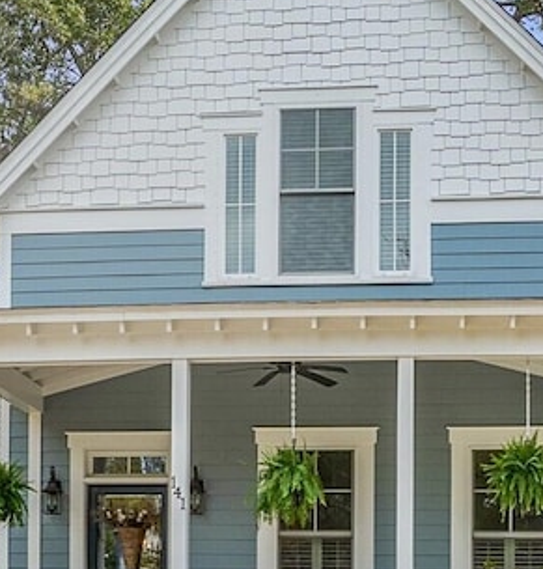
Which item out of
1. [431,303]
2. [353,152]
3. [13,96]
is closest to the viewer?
[431,303]

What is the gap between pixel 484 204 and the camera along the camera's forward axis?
13.6 m

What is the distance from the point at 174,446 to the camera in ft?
39.1

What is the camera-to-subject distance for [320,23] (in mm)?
14080

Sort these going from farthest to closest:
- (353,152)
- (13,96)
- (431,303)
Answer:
(13,96), (353,152), (431,303)

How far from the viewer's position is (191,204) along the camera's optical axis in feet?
45.6

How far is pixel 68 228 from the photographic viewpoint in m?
14.2

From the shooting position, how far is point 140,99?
14192 mm

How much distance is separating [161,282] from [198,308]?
2.03m

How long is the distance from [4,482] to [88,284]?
1994 millimetres

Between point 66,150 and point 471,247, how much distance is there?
3913 mm

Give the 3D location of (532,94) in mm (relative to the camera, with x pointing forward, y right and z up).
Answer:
(13634, 2389, 1740)

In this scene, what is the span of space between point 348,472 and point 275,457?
1.74m

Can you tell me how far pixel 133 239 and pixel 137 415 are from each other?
1.69 metres

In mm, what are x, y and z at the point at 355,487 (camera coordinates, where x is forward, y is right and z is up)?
(13839, 778, -1885)

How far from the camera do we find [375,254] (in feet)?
44.6

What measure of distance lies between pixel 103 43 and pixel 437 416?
14303mm

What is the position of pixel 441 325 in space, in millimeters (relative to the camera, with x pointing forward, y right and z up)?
(11749, 1337, -323)

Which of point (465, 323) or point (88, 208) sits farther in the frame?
point (88, 208)

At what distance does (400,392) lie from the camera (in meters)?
11.7

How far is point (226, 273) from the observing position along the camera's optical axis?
543 inches

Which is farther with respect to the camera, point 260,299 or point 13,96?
point 13,96

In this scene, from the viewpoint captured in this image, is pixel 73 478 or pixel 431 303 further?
pixel 73 478
